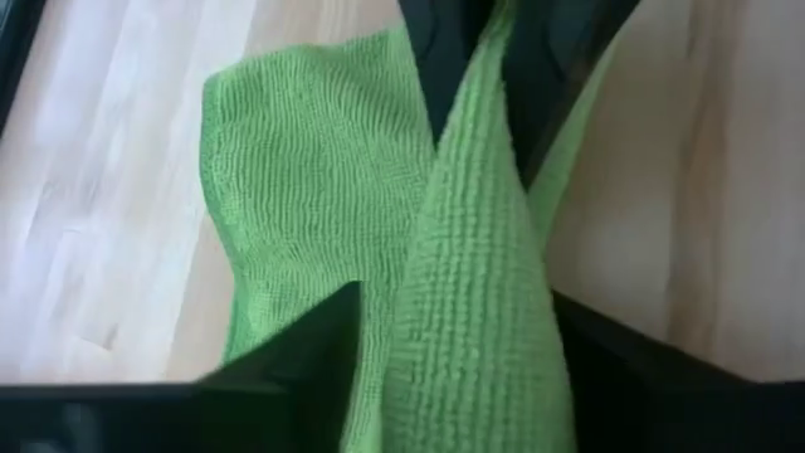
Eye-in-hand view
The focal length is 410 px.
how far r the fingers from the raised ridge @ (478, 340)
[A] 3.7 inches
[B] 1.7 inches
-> B
